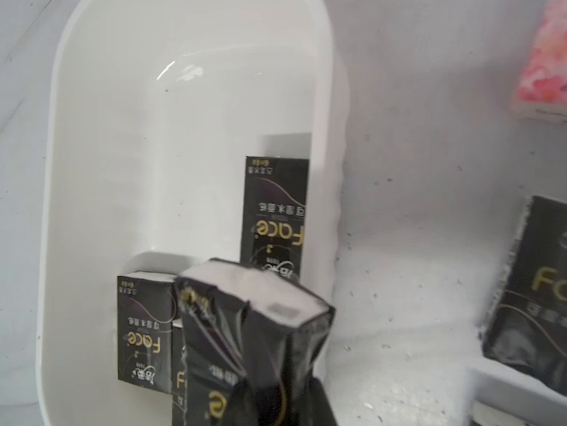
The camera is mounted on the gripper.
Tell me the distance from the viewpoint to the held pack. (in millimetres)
84mm

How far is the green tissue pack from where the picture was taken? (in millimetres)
no green tissue pack in this image

